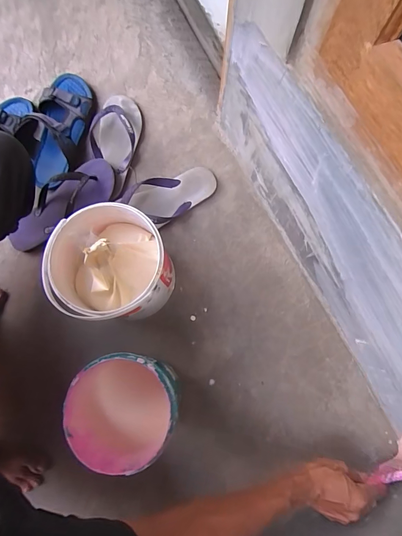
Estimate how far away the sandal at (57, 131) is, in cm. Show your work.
Edge pixels: (76, 74), (37, 186)
True size: about 27.0 cm
Apparent size = sqrt((76 - 37)^2 + (186 - 74)^2) = 119 px
Focal length: about 320 px
Depth = focal length * true size / apparent size = 320 * 27.0 / 119 = 72.6 cm
